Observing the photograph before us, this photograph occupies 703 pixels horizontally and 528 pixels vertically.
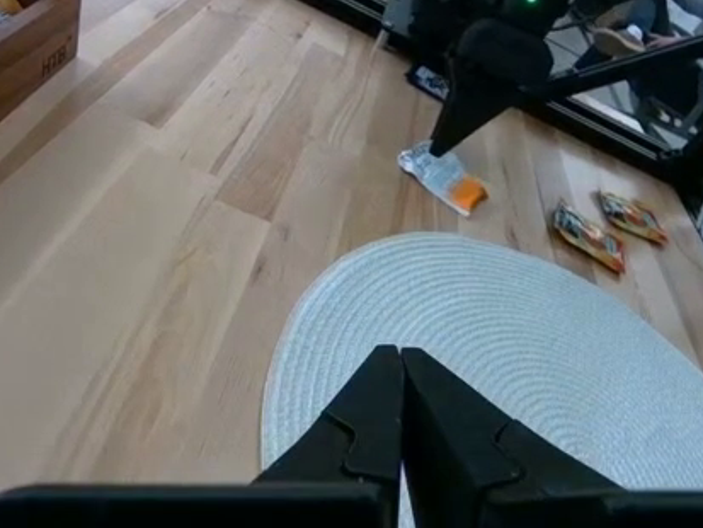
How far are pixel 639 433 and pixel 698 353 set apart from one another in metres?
0.15

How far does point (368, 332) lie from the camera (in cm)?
31.0

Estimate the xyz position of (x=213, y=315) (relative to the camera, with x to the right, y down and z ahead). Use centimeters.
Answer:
(-6.9, 2.6, 27.8)

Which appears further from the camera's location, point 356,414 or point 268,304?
point 268,304

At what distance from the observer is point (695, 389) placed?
400 millimetres

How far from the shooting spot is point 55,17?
0.34 metres

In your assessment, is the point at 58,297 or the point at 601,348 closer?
the point at 58,297

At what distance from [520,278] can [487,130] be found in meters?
0.23

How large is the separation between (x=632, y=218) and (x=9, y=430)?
56.7 centimetres

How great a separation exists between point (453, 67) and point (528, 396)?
0.794 ft

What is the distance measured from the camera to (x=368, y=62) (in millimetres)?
577

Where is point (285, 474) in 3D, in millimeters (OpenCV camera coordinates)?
(-7, 23, 60)

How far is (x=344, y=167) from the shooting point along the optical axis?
420 mm

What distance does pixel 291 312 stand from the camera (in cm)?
29.9

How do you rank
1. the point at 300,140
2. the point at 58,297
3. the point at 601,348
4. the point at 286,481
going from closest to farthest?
1. the point at 286,481
2. the point at 58,297
3. the point at 601,348
4. the point at 300,140

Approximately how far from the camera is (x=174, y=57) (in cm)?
43.2

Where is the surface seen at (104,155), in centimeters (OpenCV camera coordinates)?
(-14.5, -6.3, 32.7)

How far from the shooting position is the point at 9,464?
0.20 metres

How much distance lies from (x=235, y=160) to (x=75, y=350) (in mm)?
178

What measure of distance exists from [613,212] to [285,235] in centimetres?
38.0

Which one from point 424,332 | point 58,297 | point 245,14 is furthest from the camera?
point 245,14

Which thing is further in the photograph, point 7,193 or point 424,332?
point 424,332

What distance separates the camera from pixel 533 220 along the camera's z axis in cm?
48.4
